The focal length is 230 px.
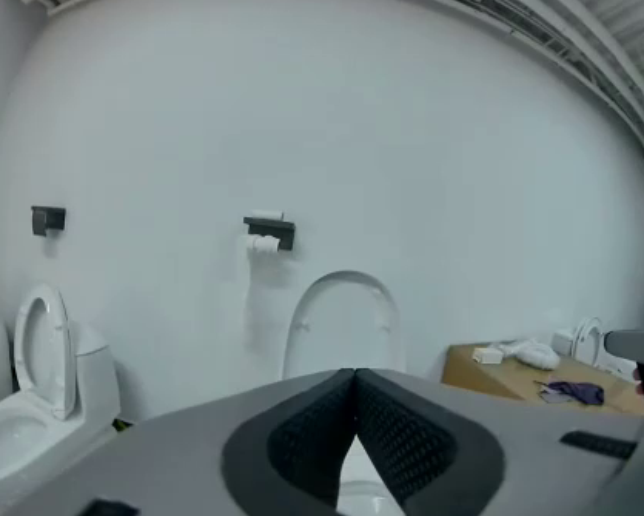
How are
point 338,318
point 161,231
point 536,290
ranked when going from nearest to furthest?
1. point 338,318
2. point 161,231
3. point 536,290

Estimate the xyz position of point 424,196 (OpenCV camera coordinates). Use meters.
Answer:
(0.412, -0.254, 0.871)

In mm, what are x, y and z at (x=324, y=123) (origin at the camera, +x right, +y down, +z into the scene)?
(-1, -520, 834)

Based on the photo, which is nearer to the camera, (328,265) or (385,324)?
(385,324)

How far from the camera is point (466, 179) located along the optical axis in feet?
2.881

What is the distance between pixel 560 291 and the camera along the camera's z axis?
3.096ft

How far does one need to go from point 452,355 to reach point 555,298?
79.8 centimetres

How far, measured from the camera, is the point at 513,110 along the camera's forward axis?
34.38 inches

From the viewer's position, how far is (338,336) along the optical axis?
26.09 inches

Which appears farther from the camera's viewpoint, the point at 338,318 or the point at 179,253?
the point at 179,253

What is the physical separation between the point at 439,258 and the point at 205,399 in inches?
45.48

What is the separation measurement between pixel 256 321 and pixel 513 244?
1.213 m

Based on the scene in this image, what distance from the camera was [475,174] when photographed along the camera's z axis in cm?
87.9

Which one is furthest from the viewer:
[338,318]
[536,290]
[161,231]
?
[536,290]

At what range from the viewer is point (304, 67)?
2.670ft

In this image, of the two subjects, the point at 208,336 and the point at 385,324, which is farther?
the point at 208,336

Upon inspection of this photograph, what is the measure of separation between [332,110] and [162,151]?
69.0 centimetres

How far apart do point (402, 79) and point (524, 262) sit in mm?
1065

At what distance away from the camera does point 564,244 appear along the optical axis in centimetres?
93.0

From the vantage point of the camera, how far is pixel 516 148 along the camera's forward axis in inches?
34.85

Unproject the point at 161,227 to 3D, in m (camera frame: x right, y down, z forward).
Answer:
(-0.622, -0.117, 0.822)

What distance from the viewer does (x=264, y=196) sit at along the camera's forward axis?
0.839 meters

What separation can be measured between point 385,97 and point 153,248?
1113mm
